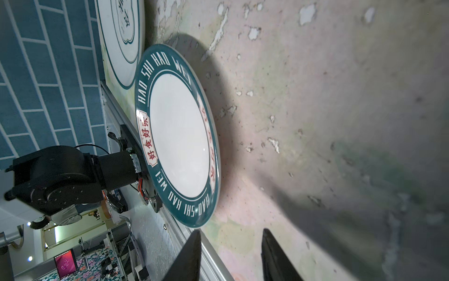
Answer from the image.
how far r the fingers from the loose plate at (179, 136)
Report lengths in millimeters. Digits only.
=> 116
